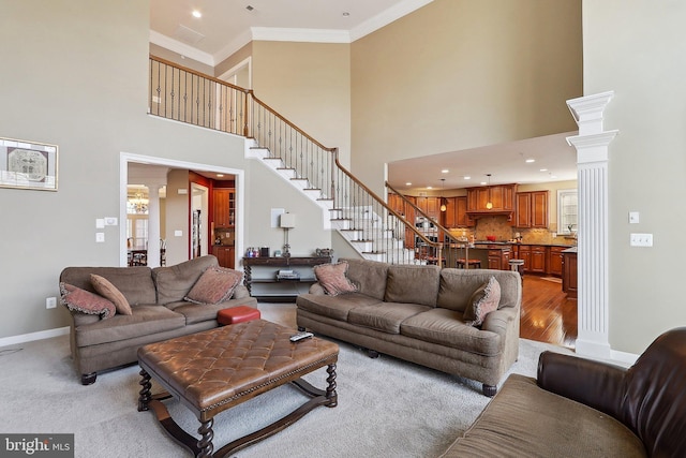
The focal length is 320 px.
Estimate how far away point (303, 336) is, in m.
2.500
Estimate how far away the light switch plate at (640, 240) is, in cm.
307.8
